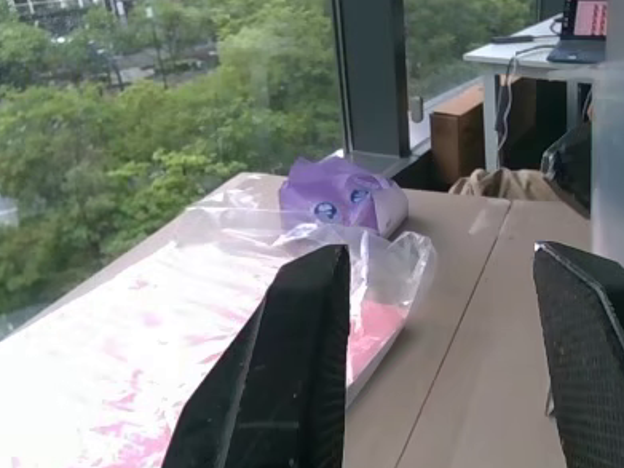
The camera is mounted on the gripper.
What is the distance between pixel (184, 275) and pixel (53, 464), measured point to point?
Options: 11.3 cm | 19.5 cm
19.5 cm

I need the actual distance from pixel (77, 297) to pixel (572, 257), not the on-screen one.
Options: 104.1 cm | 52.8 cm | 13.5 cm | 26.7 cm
52.8 cm

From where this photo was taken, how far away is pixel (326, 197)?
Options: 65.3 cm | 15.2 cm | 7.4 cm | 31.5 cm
65.3 cm

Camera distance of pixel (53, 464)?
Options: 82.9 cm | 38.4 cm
38.4 cm

